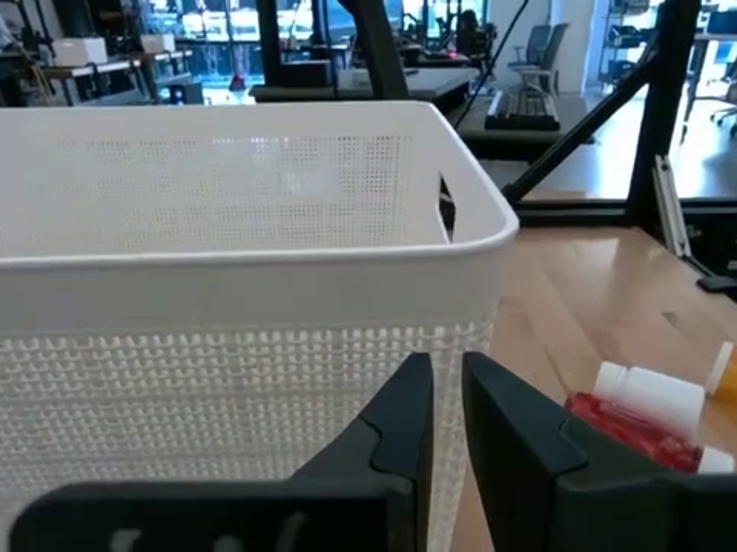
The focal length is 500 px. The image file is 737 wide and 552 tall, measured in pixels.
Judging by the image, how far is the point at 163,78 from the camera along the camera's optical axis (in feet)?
14.019

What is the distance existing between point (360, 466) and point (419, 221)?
1.019 ft

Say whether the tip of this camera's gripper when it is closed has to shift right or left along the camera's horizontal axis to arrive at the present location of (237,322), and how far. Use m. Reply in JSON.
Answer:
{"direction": "left", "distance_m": 0.051}

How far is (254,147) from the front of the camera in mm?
393

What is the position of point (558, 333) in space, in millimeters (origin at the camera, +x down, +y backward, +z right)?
(56, -471, 184)

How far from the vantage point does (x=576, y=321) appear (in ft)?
1.605

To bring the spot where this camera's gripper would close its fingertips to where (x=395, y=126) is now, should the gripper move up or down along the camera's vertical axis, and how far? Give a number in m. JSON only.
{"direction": "up", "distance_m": 0.136}

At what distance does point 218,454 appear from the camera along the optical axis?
0.164 meters

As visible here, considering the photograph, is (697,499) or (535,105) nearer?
(697,499)

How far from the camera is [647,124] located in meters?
0.651

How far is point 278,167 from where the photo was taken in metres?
0.398

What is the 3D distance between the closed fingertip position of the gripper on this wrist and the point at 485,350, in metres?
0.046

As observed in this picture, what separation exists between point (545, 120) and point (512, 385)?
1.017m

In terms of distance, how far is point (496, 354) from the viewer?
1.461 feet

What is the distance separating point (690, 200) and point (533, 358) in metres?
0.501

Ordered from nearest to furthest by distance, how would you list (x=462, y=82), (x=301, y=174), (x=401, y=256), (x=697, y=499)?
(x=697, y=499) < (x=401, y=256) < (x=301, y=174) < (x=462, y=82)

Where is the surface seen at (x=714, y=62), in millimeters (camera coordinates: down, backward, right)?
(-1752, -3889, 2830)

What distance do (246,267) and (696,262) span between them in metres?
0.641

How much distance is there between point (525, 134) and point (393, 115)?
0.679 m

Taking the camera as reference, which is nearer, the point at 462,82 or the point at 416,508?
the point at 416,508

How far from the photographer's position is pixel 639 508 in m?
0.040

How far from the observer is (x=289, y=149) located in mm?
393

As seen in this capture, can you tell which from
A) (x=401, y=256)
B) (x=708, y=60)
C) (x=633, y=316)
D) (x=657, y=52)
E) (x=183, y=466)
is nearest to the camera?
(x=401, y=256)

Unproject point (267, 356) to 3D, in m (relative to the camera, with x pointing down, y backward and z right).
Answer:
(0.023, -0.143, -0.028)

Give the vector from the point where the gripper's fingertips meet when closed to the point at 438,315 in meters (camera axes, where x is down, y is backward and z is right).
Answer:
(-0.009, -0.027, 0.003)

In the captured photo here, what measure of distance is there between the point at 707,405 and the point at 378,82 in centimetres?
54.1
